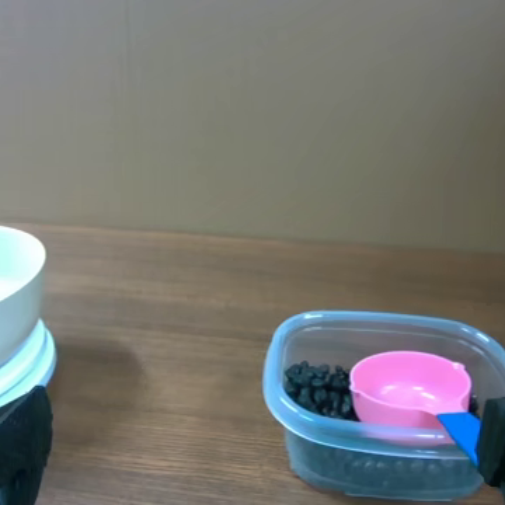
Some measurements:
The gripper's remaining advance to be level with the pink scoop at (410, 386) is 17.5 cm.
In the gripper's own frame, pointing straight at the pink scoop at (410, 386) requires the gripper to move down.
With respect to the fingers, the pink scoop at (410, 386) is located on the right.
